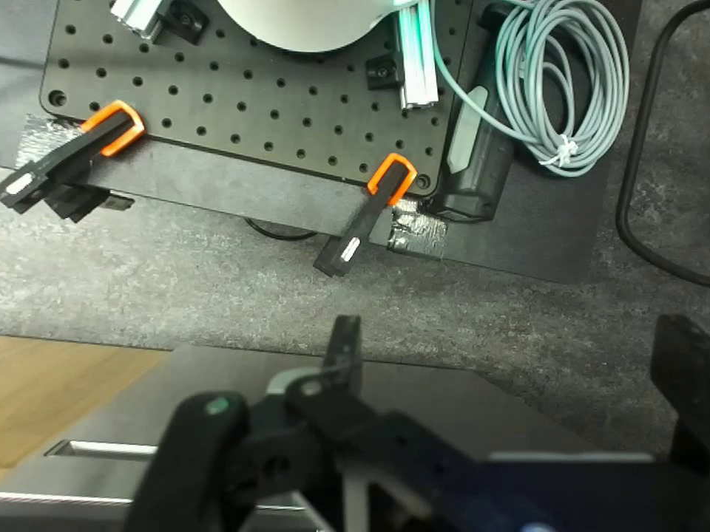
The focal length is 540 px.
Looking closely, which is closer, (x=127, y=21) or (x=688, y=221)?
(x=127, y=21)

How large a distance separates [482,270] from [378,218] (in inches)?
34.70

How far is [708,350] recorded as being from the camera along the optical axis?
12.5 centimetres

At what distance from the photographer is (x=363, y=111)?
0.432 metres

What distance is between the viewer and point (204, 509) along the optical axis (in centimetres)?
8.5

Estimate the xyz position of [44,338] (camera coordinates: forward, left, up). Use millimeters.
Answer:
(1178, 640, -149)

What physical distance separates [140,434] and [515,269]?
1.310 feet

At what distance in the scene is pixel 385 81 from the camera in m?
0.424

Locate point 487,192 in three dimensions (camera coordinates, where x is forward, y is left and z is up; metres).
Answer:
(0.425, -0.106, 0.059)

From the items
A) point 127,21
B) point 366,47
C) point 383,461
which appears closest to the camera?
point 383,461

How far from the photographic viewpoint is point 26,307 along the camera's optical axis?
1.164 meters

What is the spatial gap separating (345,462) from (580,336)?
1.364 m

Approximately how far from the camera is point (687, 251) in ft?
4.523

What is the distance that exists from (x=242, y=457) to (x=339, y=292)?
1126 mm

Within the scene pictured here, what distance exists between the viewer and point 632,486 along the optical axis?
0.086 m

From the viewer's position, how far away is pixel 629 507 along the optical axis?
0.082m

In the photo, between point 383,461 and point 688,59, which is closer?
point 383,461

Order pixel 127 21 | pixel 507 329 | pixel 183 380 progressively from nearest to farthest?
1. pixel 127 21
2. pixel 183 380
3. pixel 507 329

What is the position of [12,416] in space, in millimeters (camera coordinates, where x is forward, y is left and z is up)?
(667, 397, -176)

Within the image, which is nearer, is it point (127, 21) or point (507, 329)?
point (127, 21)

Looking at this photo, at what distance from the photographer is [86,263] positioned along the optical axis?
1.170 metres

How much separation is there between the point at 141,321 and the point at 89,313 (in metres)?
0.102

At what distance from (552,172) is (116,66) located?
0.354m
